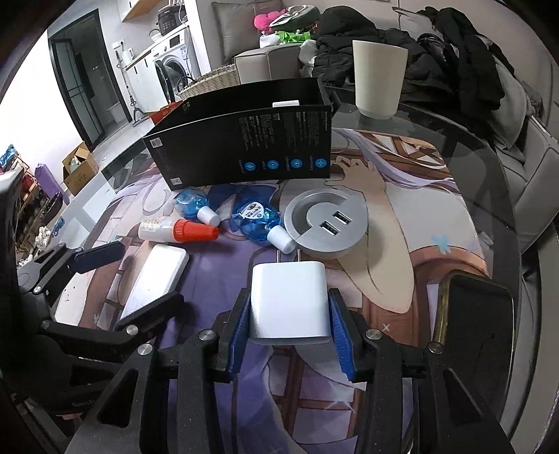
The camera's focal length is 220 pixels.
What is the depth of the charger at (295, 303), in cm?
11.1
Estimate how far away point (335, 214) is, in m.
0.146
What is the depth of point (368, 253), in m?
0.145
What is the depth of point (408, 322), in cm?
11.4
